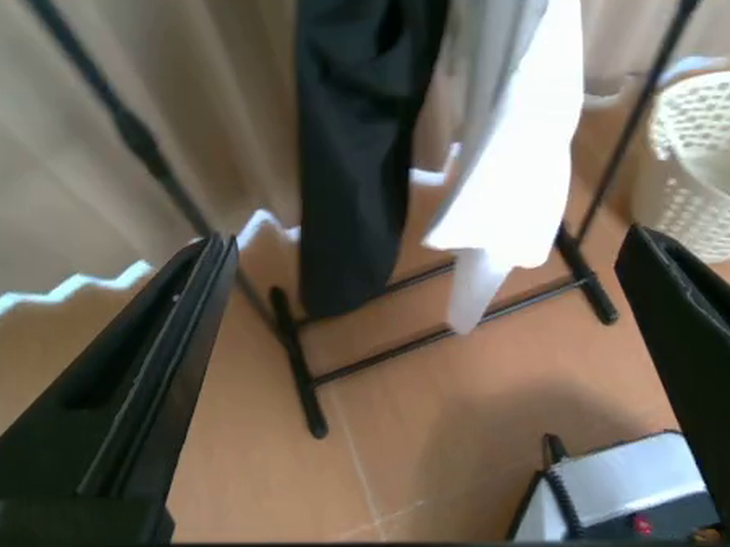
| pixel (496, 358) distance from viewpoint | 1.28 metres. |
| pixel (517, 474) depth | 1.15 metres. |
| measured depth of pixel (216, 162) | 1.24 metres. |
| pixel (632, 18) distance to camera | 1.27 metres. |
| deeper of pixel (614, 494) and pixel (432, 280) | Pixel (432, 280). |
